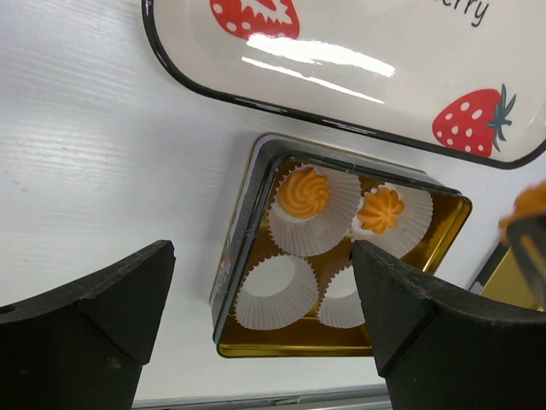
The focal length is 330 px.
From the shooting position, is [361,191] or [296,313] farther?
[296,313]

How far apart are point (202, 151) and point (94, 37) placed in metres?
0.09

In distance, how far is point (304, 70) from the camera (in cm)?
22.6

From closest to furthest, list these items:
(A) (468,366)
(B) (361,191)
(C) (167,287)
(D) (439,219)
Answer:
(A) (468,366), (C) (167,287), (B) (361,191), (D) (439,219)

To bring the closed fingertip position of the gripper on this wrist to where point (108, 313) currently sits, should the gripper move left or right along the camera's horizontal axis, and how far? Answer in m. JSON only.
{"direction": "left", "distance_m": 0.040}

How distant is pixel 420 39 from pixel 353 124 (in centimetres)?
7.7

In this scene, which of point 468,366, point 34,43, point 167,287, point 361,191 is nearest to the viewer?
point 468,366

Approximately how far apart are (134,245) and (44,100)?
113 millimetres

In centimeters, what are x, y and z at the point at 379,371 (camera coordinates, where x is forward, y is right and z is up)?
(11.4, 3.6, -5.6)

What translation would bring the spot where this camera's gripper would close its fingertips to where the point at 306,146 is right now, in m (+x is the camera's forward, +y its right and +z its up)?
(0.090, 0.028, 0.061)

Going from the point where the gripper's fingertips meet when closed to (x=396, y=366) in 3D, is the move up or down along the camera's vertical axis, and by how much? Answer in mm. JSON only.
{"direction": "down", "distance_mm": 30}

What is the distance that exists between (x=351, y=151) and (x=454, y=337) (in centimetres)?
21.5

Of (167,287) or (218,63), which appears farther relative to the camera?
(218,63)

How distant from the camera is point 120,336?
0.321 feet

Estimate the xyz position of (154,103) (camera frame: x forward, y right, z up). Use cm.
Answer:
(21.3, -7.7, 6.8)

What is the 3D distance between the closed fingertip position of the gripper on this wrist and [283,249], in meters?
0.11

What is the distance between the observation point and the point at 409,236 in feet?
0.98

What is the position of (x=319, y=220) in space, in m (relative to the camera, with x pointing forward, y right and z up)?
(0.277, 0.036, -0.009)

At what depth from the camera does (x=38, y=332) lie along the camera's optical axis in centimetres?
6.4

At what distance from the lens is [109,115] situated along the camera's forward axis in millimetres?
209

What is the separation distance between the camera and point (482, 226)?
353 mm

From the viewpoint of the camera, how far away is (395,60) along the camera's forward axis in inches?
9.47

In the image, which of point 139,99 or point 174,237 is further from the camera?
point 174,237

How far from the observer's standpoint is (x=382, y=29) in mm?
228

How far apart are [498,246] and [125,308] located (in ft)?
1.32

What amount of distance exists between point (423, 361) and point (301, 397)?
0.39 meters

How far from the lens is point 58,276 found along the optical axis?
24.9 centimetres
